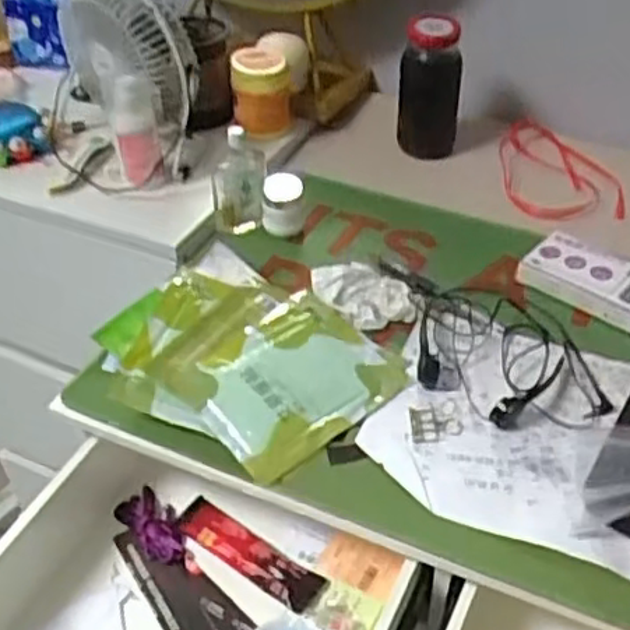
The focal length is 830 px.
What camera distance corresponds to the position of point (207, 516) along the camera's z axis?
28.73 inches

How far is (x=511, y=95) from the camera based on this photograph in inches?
39.17

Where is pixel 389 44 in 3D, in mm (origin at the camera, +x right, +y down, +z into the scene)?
(92, -335, 1052)

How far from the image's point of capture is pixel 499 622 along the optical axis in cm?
55.6

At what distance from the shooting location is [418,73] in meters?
0.947

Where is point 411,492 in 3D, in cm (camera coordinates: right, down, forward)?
(7.1, 13.2, 61.0)

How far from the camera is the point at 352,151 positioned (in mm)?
1008

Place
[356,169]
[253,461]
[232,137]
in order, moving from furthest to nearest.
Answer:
1. [356,169]
2. [232,137]
3. [253,461]

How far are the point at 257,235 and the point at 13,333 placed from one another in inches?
15.41

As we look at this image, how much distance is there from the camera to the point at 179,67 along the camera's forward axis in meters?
0.874

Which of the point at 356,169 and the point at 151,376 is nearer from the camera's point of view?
the point at 151,376

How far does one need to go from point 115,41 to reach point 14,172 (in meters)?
0.182

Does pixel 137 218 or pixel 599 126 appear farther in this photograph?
pixel 599 126

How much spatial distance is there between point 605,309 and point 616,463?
171 millimetres

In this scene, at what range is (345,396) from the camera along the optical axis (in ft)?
2.215

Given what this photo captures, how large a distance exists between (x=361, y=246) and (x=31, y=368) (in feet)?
1.667

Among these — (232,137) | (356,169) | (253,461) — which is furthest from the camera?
(356,169)

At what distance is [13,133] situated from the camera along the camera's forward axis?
0.947 m

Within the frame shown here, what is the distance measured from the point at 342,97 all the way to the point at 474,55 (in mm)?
162

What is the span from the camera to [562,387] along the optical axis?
68.9 centimetres

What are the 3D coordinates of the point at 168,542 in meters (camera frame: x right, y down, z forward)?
(-0.125, 0.194, 0.702)

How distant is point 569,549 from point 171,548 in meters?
0.329
